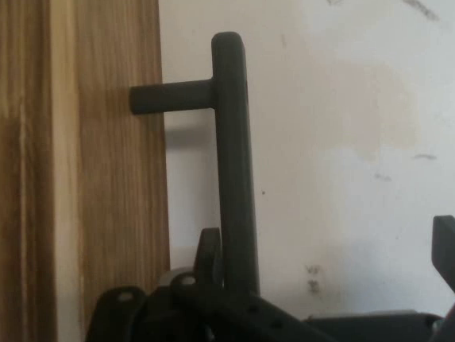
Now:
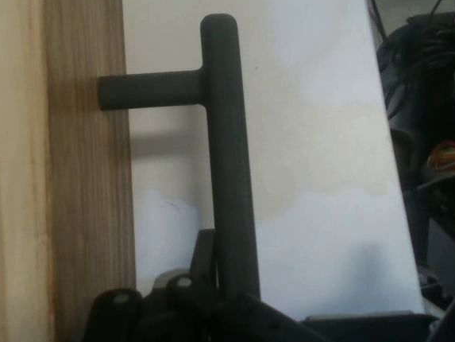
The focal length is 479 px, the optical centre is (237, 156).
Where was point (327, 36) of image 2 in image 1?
out of view
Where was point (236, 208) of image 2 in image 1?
moved
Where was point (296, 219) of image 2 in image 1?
out of view
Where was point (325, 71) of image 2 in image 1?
out of view
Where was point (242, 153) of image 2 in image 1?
moved
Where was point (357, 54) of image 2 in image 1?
out of view
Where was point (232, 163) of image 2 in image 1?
moved
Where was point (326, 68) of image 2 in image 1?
out of view
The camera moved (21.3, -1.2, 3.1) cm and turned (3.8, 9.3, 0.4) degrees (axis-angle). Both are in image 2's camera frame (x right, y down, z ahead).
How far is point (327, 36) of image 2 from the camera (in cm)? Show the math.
In image 1: out of view, so can't triangulate
Depth by eye ~ 26.0 cm
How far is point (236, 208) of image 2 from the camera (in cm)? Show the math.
In image 1: it moved, so can't triangulate
Depth by eye ~ 16.0 cm
